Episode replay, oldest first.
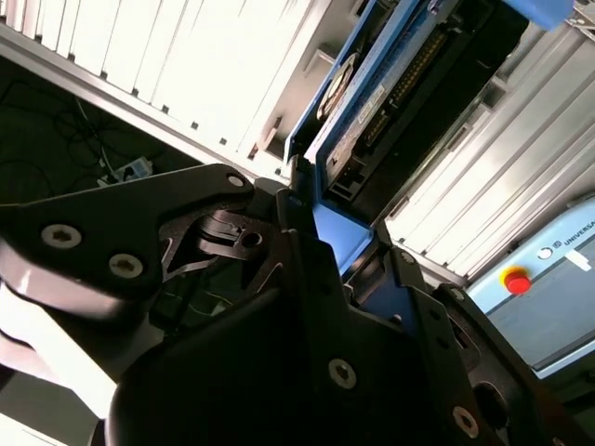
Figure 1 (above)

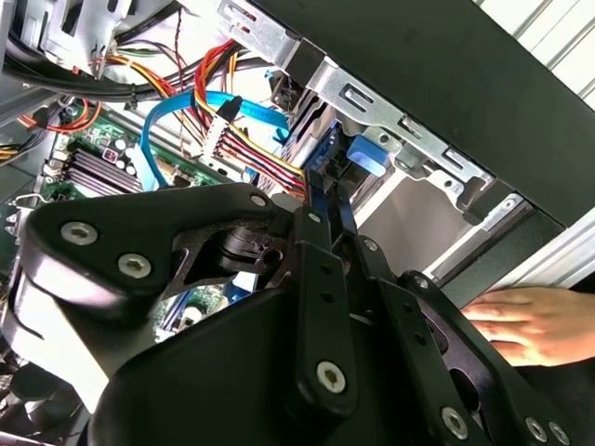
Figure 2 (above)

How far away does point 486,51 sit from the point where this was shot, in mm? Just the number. 116
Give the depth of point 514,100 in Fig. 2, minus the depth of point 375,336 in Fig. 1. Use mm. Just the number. 37
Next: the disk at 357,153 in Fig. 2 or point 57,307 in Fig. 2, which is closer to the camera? point 57,307 in Fig. 2
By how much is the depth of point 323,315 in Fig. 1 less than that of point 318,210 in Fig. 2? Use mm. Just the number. 52
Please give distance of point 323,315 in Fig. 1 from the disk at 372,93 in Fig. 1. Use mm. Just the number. 87
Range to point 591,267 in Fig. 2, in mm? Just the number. 391
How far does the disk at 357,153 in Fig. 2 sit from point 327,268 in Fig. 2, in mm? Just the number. 69
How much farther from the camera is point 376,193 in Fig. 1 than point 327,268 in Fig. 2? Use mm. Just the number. 36
